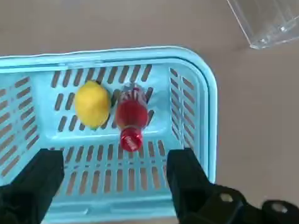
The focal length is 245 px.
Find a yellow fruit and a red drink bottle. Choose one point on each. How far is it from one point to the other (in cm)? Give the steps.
Yellow fruit: pixel (92, 103), depth ≈ 42.3 cm
Red drink bottle: pixel (132, 115), depth ≈ 34.4 cm
Difference in the image plane ≈ 6.9 cm
Depth difference = 42.3 - 34.4 = 7.9 cm
Total distance = sqrt(difference in the image plane^2 + depth difference^2) = sqrt(6.9^2 + 7.9^2) = 10.5 cm
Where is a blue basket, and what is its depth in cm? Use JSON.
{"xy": [86, 57], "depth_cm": 28.0}
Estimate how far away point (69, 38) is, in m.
0.454
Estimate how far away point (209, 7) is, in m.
0.444
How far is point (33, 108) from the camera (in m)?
0.460
